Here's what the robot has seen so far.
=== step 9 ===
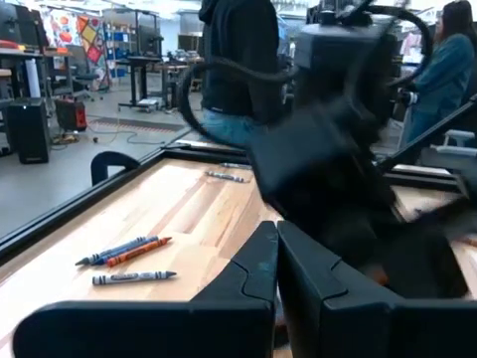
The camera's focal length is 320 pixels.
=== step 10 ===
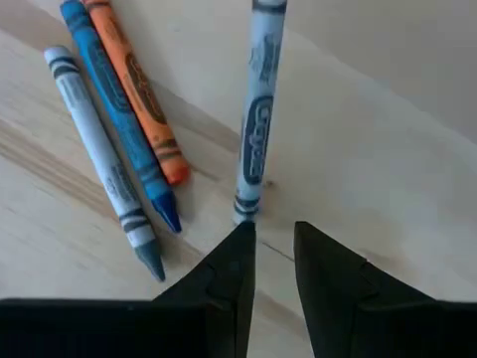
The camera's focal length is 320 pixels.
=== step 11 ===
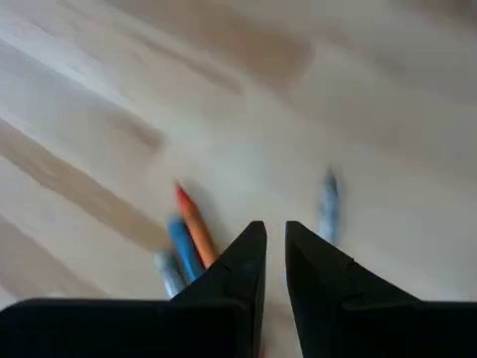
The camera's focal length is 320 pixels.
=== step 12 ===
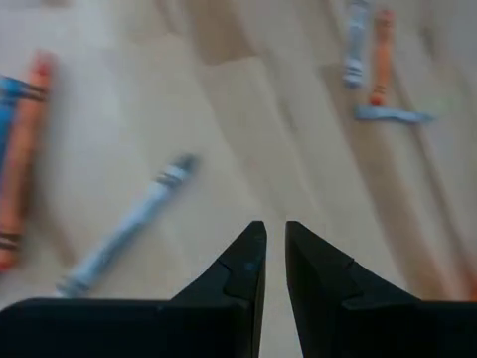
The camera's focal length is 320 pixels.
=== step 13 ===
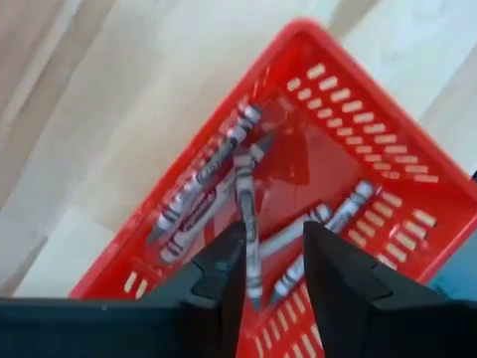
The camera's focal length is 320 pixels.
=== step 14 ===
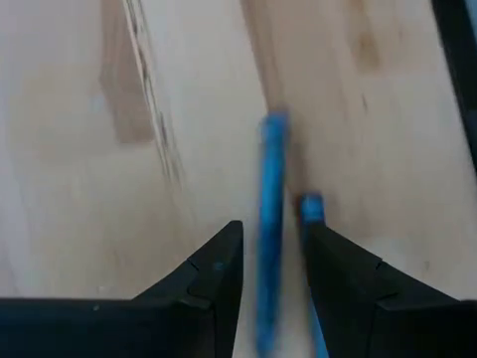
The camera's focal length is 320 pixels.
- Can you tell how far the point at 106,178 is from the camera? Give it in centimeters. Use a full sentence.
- The depth of the point at 106,178 is 11.0 centimetres.
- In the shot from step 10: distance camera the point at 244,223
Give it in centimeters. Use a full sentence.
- From the lens, the point at 244,223 is about 10.2 centimetres away.
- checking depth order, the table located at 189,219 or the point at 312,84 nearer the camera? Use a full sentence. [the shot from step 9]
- In the comparison between the table located at 189,219 and the point at 312,84, the closer to the camera is the point at 312,84.
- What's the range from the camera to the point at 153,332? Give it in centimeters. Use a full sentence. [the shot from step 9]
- The camera sees the point at 153,332 at a depth of 3.4 centimetres.
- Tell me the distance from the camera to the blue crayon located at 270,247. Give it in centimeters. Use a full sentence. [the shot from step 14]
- The camera sees the blue crayon located at 270,247 at a depth of 11.9 centimetres.
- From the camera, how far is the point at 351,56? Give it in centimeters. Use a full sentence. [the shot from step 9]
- The distance from the camera to the point at 351,56 comes out to 18.8 centimetres.
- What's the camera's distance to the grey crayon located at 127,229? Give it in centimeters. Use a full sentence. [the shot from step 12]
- Measured from the camera, the grey crayon located at 127,229 is 15.1 centimetres away.
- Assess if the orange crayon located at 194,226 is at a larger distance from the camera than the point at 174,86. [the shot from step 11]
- No.
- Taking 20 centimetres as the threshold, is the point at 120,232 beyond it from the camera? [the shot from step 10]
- No.
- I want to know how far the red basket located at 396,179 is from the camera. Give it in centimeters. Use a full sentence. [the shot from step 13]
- The depth of the red basket located at 396,179 is 16.5 centimetres.
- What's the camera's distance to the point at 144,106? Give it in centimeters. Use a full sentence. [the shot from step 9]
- Measured from the camera, the point at 144,106 is 552.6 centimetres away.
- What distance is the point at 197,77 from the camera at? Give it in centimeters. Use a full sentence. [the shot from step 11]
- The point at 197,77 appears at a camera distance of 19.2 centimetres.
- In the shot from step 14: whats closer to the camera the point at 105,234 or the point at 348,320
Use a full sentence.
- Of the point at 105,234 and the point at 348,320, the lower depth value goes to the point at 348,320.
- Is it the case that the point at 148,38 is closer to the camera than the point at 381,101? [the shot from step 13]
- No.
